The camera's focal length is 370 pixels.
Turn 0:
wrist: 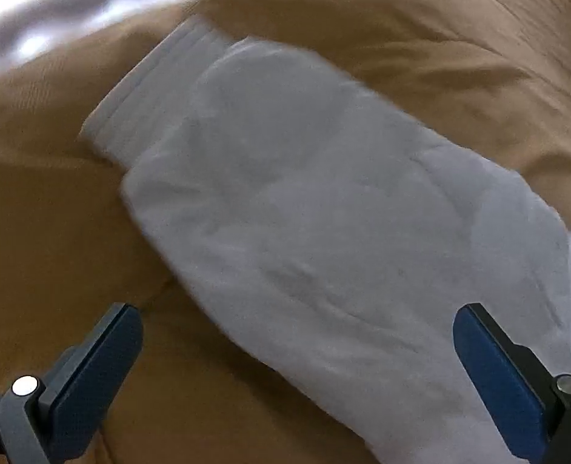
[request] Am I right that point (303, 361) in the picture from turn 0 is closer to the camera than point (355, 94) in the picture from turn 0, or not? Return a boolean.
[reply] True
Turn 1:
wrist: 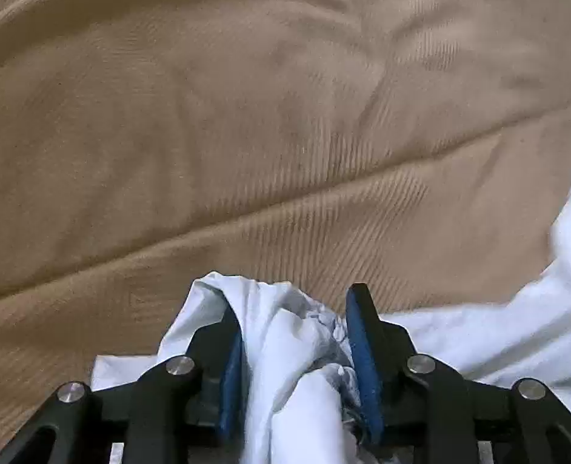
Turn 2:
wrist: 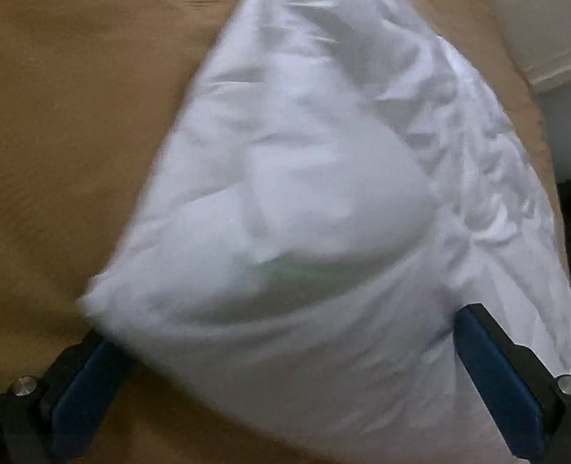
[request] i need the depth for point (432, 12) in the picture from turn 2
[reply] Around 41.8 cm
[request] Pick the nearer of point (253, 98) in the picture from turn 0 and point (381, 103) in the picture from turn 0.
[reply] Point (253, 98) in the picture from turn 0
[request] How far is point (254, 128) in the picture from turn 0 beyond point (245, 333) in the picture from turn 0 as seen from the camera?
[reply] Around 3.6 cm
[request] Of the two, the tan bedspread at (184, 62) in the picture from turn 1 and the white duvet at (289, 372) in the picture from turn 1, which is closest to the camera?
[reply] The white duvet
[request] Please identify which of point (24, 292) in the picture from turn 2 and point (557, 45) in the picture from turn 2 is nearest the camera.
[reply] Point (24, 292) in the picture from turn 2
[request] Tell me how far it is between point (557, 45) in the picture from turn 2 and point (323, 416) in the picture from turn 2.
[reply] Around 192.2 cm
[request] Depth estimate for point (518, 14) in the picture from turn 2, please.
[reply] Around 118.9 cm
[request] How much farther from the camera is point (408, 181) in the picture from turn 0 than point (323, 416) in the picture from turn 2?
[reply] 16.5 cm
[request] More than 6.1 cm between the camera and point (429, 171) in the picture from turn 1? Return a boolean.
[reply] True
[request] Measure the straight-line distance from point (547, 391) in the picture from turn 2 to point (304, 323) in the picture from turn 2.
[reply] Around 6.3 cm
